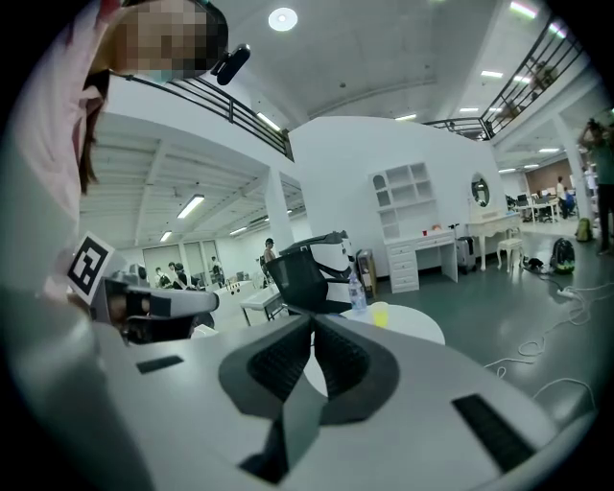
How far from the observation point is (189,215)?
10.620 feet

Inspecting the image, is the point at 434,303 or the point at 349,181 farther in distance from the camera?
the point at 349,181

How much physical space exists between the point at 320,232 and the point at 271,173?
1403 mm

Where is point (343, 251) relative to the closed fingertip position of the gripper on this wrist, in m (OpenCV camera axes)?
(0.342, 0.030, 1.438)

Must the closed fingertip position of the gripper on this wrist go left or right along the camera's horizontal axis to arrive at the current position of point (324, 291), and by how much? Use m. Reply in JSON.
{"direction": "right", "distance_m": 0.116}

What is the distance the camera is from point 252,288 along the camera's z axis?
409.0 centimetres

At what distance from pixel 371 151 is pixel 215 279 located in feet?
21.97

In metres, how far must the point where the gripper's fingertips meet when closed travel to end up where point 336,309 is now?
1.14

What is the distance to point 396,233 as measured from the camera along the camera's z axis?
2.11 m

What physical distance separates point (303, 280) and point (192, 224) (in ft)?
16.23

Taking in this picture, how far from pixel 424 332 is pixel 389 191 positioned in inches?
84.87

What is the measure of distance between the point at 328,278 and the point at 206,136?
1.97 m

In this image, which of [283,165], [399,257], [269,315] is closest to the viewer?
[269,315]

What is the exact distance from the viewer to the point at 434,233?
163.2cm

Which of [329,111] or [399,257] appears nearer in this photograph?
[399,257]

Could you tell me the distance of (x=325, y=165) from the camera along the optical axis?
102.27 inches

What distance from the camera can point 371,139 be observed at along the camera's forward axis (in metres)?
2.17

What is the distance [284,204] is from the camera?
86.14 inches

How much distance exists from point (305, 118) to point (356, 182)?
4.33m

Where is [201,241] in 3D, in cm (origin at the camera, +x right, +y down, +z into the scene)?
(-448.8, -11.8, 497.8)

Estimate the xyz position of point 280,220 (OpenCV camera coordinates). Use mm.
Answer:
(-476, -353, 2064)

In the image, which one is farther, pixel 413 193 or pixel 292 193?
pixel 292 193

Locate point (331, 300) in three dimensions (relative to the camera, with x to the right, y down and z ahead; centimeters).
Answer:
(17.3, 53.5, 130.3)

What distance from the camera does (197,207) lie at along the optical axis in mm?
3011

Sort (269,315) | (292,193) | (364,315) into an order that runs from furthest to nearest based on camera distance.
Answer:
(292,193)
(269,315)
(364,315)

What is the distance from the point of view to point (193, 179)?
6.367 ft

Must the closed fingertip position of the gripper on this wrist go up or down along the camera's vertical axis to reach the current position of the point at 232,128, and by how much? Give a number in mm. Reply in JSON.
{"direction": "up", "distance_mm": 1604}
